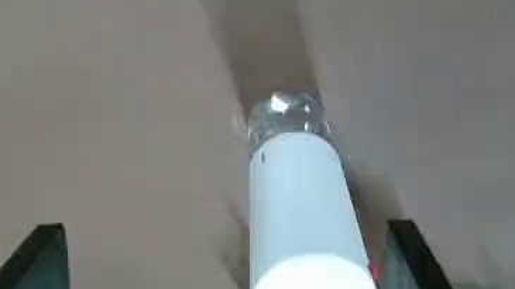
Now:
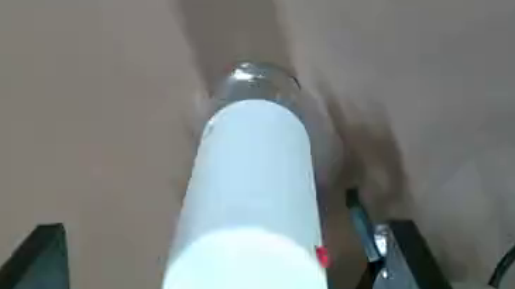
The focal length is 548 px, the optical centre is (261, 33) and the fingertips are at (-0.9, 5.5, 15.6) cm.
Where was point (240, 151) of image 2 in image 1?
[296, 182]
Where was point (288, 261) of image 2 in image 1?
[348, 277]
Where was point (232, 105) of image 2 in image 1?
[277, 136]
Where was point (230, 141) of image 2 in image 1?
[285, 173]
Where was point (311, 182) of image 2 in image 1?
[351, 206]
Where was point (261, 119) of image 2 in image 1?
[306, 150]
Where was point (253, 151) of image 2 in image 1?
[306, 182]
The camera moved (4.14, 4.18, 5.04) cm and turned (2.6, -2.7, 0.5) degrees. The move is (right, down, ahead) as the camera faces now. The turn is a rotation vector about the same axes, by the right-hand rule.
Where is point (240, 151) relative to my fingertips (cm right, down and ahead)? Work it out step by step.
Same point in image 1: (296, 182)
Lens distortion: small
Without the rotation = (296, 182) rotated by (-2.6, 2.7, -0.5) degrees = (324, 209)
Disparity in x = 324 - 240 = 84 px
Pixels from centre = 324 - 261 = 63 px
Depth = (focal length * move right - pixels from centre * move ahead) / disparity = (548 * 4.14 - 63 * 5.04) / 84 = (2268.72 - 317.52) / 84 = 1951.2 / 84 = 23.2 cm
Right of the camera = (x - centre x) * depth / focal length = (240 - 261) * 23.2 / 548 = -0.9 cm
Down from the camera = (y - centre y) * depth / focal length = (151 - 33) * 23.2 / 548 = 5.0 cm
Offset = (right, down, depth) - fingertips = (-0.9, 5.0, 23.2) - (-0.9, 5.5, 15.6) = (0.0, -0.5, 7.6) cm
Between the fingers? no
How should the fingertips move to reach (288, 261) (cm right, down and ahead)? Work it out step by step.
Same point in image 1: (348, 277)
Lens distortion: small
Without the rotation = (348, 277) rotated by (-2.6, 2.7, -0.5) degrees = (379, 309)
Disparity in x = 379 - 288 = 91 px
Pixels from centre = 379 - 261 = 118 px
Depth = (focal length * move right - pixels from centre * move ahead) / disparity = (548 * 4.14 - 118 * 5.04) / 91 = (2268.72 - 594.72) / 91 = 1674 / 91 = 18.4 cm
Right of the camera = (x - centre x) * depth / focal length = (288 - 261) * 18.4 / 548 = 0.9 cm
Down from the camera = (y - centre y) * depth / focal length = (261 - 33) * 18.4 / 548 = 7.7 cm
Offset = (right, down, depth) - fingertips = (0.9, 7.7, 18.4) - (-0.9, 5.5, 15.6) = (1.8, 2.2, 2.8) cm
Between the fingers? no
